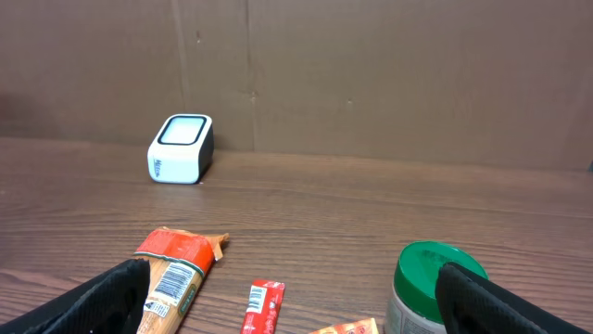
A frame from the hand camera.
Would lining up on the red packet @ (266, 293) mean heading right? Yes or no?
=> No.
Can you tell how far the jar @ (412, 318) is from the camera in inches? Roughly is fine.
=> Approx. 9 inches.
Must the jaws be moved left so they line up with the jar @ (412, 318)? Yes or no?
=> No.
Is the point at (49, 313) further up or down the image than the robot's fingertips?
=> Down.
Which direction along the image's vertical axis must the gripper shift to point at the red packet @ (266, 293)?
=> Down.
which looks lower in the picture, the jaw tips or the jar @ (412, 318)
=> The jar @ (412, 318).
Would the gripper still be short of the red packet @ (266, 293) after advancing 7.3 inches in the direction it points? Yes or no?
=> No.
